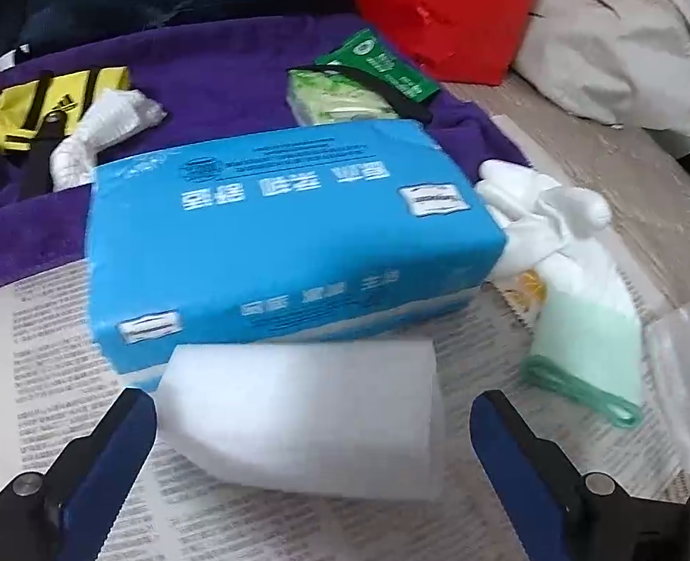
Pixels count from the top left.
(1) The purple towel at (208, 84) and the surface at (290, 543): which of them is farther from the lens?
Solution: The purple towel at (208, 84)
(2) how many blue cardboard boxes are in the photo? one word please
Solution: one
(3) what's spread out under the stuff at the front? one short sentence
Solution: the things at the front are on sheets of printed paper that look like newspaper.
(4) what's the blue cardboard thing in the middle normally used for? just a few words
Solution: holding or packaging things
